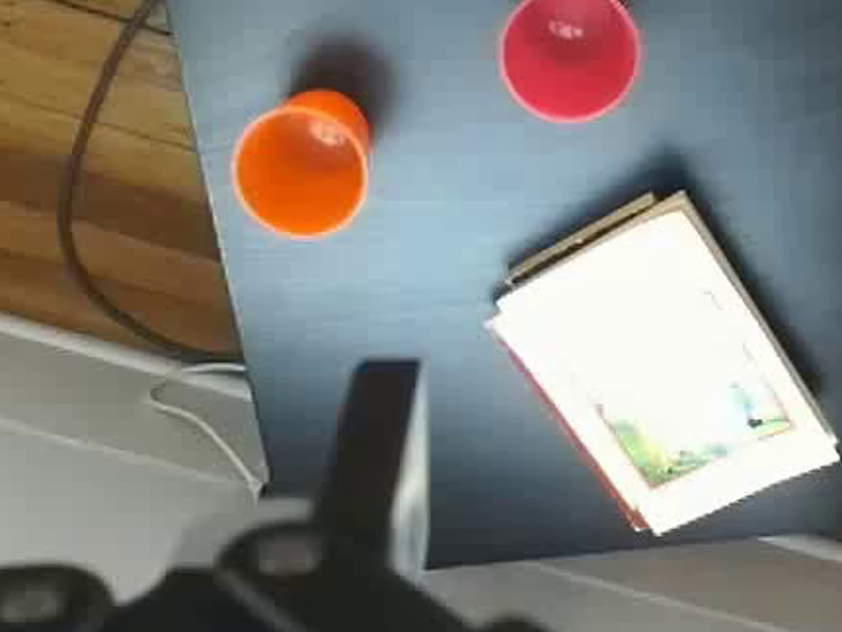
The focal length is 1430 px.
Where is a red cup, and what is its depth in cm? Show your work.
Pixel: (572, 45)
Endpoints: (520, 3), (618, 101)
Apparent span = √((618 - 520)² + (101 - 3)²) = 139 px
Actual span ≈ 8.2 cm
Distance = focal length · actual span / apparent span = 1430 · 8.2 / 139 = 84.4 cm
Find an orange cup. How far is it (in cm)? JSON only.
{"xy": [295, 162], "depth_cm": 87.6}
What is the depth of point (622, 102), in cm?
87.6
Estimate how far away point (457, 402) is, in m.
0.953
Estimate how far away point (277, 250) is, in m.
0.919
